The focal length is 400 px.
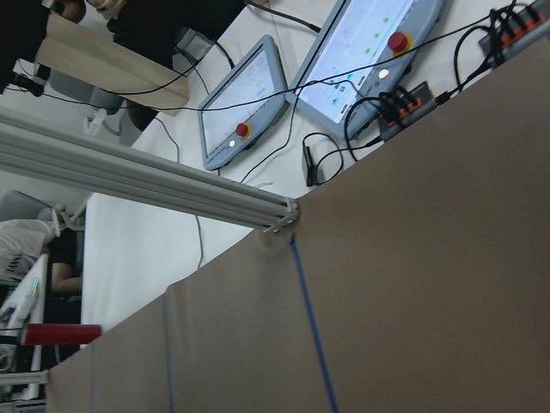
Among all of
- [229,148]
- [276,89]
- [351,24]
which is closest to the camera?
[351,24]

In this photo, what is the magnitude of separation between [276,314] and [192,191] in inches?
9.36

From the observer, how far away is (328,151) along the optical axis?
0.729 m

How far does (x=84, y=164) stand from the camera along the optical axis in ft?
1.350

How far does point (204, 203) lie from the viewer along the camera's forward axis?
516 mm

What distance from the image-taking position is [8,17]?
2.925ft

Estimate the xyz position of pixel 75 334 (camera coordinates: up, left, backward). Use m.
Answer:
(-0.409, 0.637, -1.259)

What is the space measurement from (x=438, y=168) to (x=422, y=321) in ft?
0.572

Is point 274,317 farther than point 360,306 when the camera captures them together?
Yes

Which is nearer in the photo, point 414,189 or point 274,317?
point 414,189

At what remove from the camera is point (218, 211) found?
53.8 cm

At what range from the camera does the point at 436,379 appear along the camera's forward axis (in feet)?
1.359

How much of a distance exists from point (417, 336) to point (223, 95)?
753 mm

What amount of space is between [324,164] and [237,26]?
0.566 meters

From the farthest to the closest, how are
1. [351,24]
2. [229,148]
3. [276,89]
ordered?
[229,148] → [276,89] → [351,24]

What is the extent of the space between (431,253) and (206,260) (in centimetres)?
62.0

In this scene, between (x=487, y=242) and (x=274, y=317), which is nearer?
(x=487, y=242)

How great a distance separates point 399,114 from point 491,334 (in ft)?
1.091

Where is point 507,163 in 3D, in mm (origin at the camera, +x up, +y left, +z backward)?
(42, -237, -407)

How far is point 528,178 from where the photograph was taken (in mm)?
391

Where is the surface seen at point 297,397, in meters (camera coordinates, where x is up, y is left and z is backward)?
(-0.261, -0.030, -0.541)

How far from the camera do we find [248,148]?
3.006ft

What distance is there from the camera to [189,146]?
3.735 ft
